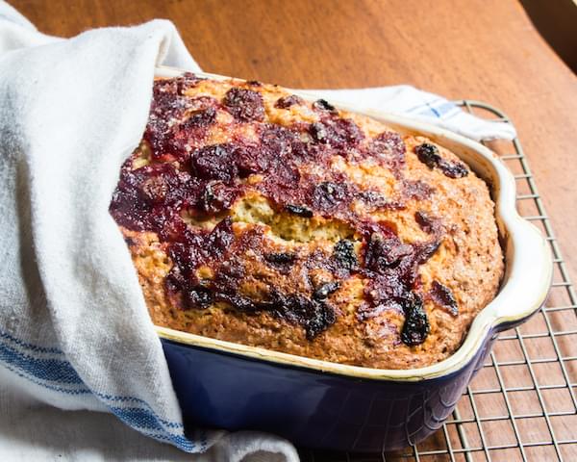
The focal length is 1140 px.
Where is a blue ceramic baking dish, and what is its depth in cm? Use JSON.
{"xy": [359, 389], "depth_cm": 47.9}
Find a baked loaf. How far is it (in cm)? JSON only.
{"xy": [303, 227], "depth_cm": 51.1}
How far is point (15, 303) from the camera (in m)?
0.480
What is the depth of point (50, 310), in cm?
47.6
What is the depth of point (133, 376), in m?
0.490
